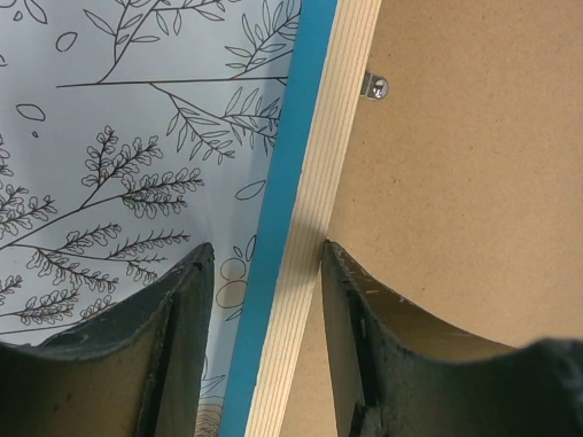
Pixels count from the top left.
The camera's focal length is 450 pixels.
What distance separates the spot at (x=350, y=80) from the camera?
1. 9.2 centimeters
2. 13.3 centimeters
2
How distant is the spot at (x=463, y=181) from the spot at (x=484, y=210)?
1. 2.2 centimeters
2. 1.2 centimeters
1
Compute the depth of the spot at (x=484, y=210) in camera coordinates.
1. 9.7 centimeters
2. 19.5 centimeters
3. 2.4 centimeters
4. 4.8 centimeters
2
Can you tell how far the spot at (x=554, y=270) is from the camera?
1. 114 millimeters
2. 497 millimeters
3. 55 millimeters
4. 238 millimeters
4
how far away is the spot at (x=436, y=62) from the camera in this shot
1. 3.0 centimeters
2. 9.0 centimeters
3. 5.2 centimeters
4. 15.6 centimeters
4
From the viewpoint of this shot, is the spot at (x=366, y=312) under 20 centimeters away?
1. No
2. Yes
2
